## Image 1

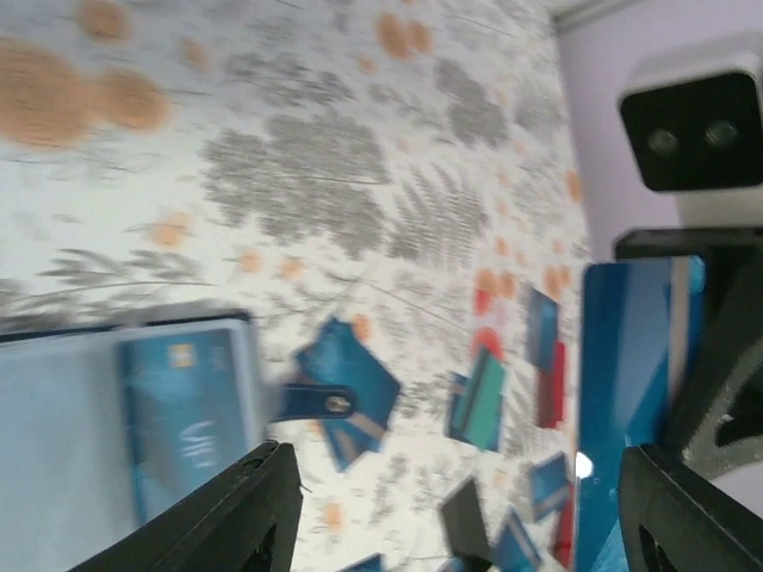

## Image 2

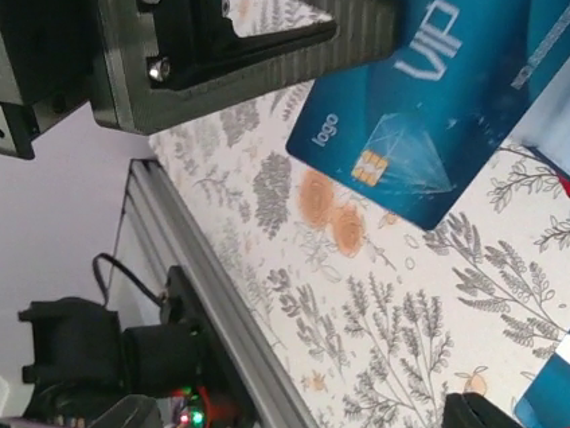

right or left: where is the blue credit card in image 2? right
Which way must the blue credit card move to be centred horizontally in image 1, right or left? right
